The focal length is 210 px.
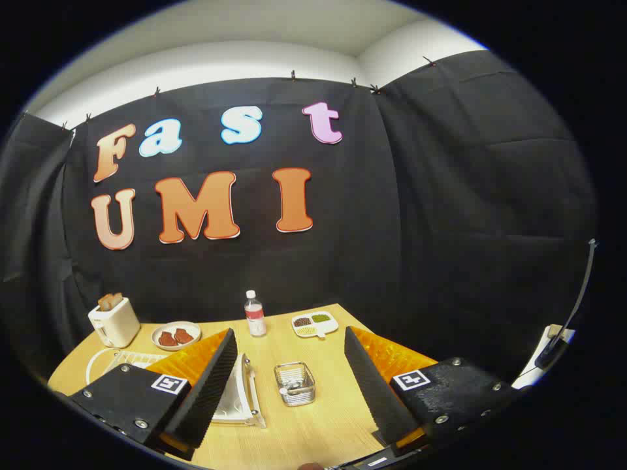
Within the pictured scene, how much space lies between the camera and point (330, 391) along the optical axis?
33.7 centimetres

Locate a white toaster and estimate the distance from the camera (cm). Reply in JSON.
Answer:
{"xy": [113, 321], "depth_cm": 38.3}

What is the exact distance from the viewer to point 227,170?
757 mm

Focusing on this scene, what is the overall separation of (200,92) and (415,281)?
4.688 feet

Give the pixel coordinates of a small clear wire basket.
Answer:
[294, 384]

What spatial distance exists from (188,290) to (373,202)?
2.892 feet

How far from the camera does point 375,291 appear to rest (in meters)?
0.930

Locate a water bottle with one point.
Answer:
[254, 314]

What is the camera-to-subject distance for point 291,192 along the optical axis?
82.7cm

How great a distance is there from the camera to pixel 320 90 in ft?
2.849

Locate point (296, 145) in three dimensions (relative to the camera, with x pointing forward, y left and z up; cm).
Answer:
(83.4, 6.0, 43.8)

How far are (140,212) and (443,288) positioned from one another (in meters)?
1.285

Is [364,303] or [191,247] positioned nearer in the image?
[191,247]

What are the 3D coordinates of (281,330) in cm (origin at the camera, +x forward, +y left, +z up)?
(64.7, 10.1, -36.9)

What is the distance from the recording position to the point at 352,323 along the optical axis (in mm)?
655

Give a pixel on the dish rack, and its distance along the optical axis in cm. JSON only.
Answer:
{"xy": [137, 359], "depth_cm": 30.6}

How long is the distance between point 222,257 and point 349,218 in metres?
0.549

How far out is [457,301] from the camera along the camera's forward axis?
0.670 metres

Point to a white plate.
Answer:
(236, 391)

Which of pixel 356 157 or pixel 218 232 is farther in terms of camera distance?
pixel 356 157

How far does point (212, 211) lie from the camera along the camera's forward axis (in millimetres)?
743

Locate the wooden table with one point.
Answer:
(321,425)

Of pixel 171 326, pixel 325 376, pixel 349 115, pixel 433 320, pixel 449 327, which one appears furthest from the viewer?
pixel 349 115
